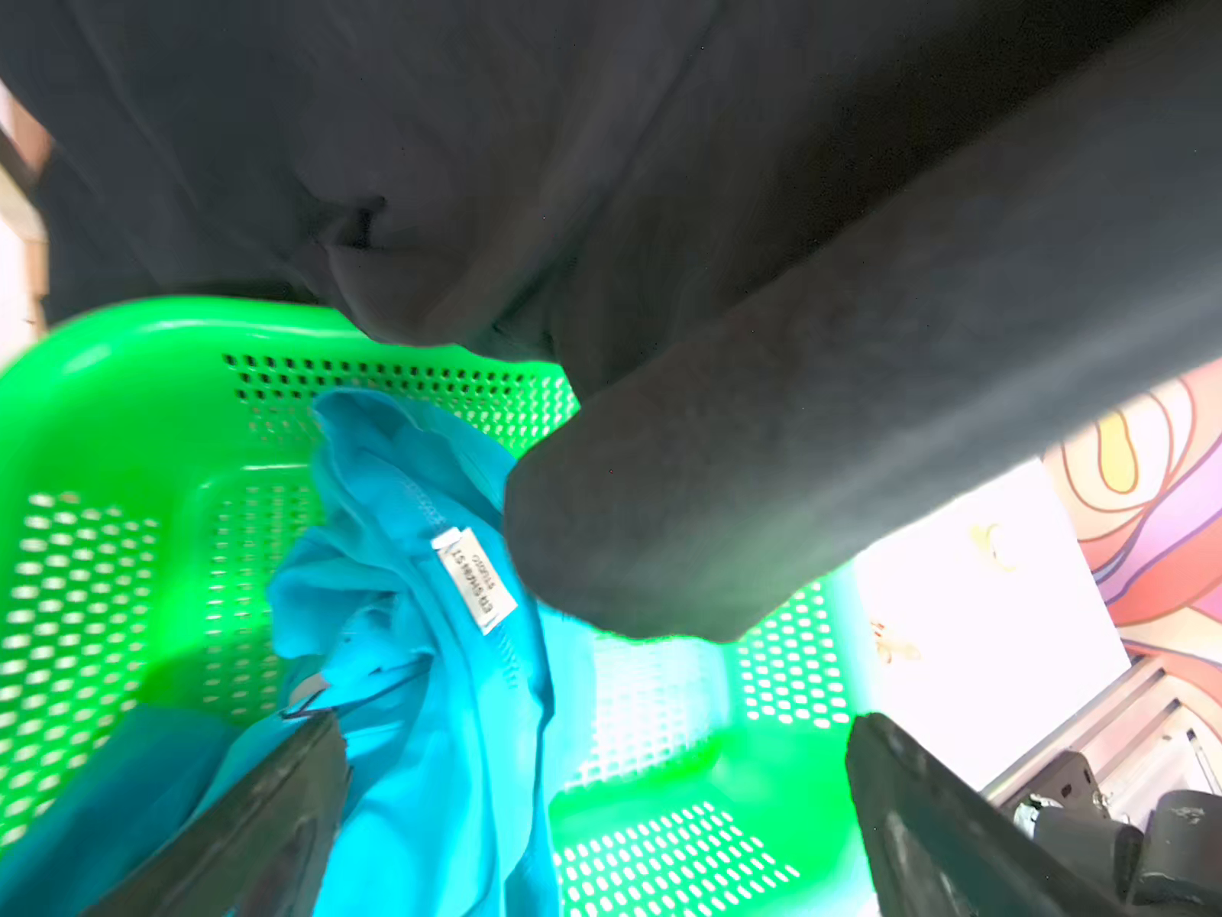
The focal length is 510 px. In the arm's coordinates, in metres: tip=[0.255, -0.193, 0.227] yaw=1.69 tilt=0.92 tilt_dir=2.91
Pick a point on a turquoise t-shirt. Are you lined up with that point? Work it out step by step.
Turquoise t-shirt: pixel (427, 634)
Spot straight below the gripper: (478, 707)
Error right in the picture: about -0.018 m
Error up in the picture: about 0.022 m
Picture right, in the arm's axes = (cos(yaw), sin(yaw)) = (cos(1.69), sin(1.69)) = (-0.119, 0.993)
Picture up, in the arm's axes = (-sin(yaw), cos(yaw)) = (-0.993, -0.119)
Move = error right * picture right + error up * picture up = -0.018 * (-0.119, 0.993) + 0.022 * (-0.993, -0.119) = (-0.020, -0.020) m
Target = tip + move = (0.255, -0.193) + (-0.020, -0.020) = (0.235, -0.213) m
Length of the move = sqrt((-0.020)^2 + (-0.020)^2) = 0.028 m
Lined up (within 0.02 m)? 0.028 >= 0.02, so no
